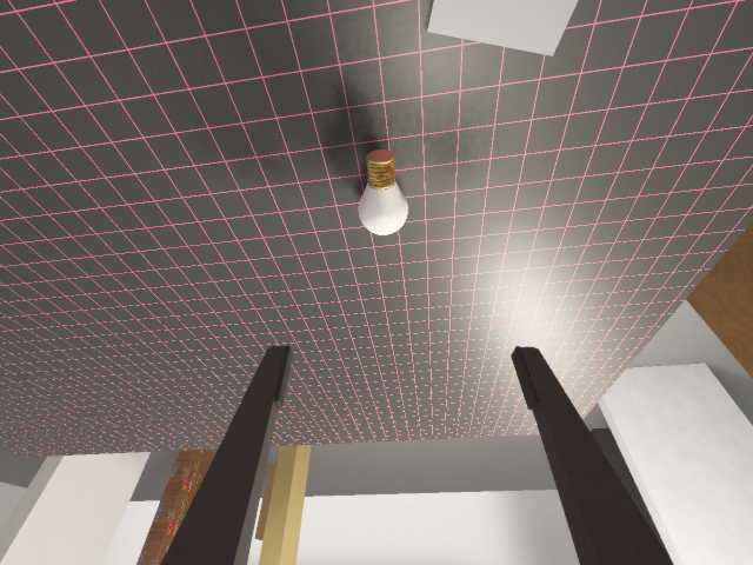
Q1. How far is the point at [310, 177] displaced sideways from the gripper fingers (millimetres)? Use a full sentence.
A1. I need to move sideways to line up with the point at [310, 177], and the move is 46 mm left.

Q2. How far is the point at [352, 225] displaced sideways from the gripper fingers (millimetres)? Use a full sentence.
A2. I need to move sideways to line up with the point at [352, 225], and the move is 25 mm left.

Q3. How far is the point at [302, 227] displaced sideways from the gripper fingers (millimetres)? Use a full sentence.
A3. I need to move sideways to line up with the point at [302, 227], and the move is 55 mm left.

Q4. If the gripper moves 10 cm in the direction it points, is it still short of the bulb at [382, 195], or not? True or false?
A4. false

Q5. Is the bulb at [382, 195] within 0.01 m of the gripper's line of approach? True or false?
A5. false

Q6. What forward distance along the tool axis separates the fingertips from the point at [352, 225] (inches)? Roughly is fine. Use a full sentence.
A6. Only counting the approach direction, the point at [352, 225] is forward of the fingertip plane by 4 in.

